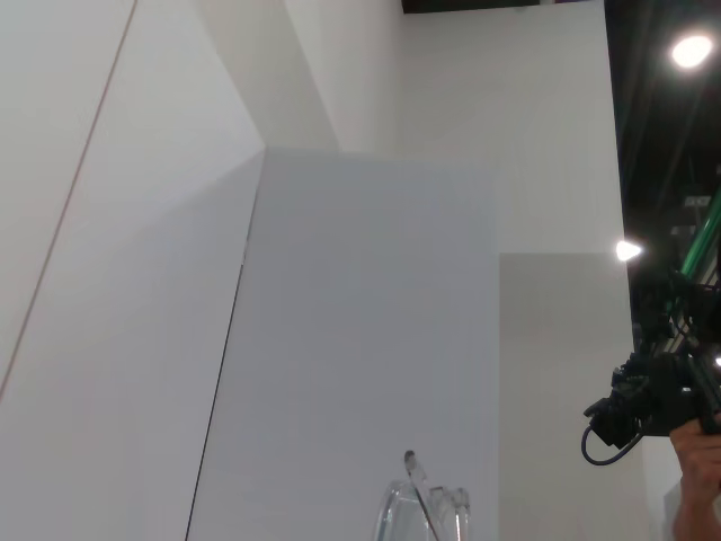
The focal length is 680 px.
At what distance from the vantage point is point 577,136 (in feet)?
7.620

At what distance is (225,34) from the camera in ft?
3.450

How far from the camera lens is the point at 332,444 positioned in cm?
88.0

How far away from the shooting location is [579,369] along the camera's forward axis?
1940 millimetres

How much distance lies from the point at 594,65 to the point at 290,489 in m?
2.111

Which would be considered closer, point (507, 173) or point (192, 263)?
point (192, 263)

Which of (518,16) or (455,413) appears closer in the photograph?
(455,413)

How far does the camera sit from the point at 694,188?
15.203ft

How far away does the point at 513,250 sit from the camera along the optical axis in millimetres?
2160

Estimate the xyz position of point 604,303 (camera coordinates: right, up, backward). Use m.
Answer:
(0.734, -0.088, -2.018)

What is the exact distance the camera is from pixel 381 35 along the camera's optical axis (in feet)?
7.383

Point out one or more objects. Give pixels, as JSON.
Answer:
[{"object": "glasses", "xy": [423, 513]}]

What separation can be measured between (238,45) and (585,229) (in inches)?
55.22

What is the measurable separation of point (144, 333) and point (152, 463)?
14.5cm

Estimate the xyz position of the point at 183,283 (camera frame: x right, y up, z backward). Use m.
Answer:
(-0.208, -0.012, -0.843)

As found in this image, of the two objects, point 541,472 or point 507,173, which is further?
point 507,173

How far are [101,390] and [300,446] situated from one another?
11.48 inches

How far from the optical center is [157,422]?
776mm
